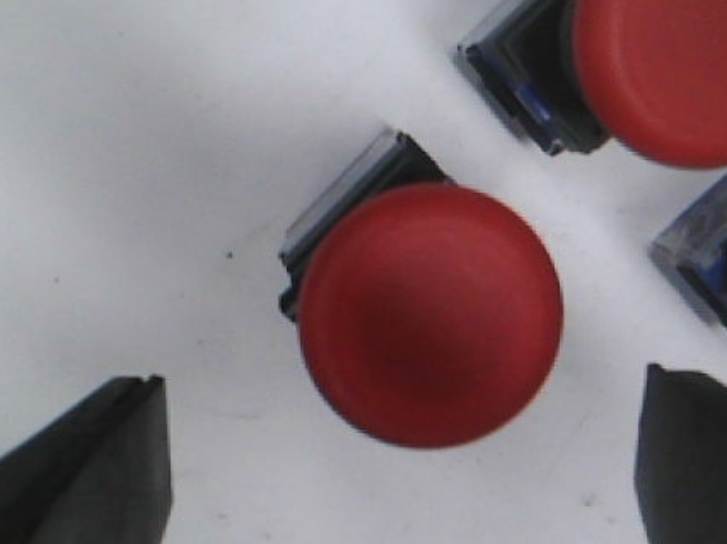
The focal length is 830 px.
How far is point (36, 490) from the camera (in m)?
0.081
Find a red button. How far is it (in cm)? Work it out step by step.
Pixel: (430, 295)
Edges: (299, 315), (562, 315)
Size in the image = 562 - 299 = 263 px
Real size: about 3.7 cm
Depth = focal length * real size / size in the image = 830 * 3.7 / 263 = 11.7 cm
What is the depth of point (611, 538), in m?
0.211
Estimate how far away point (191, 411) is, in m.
0.191
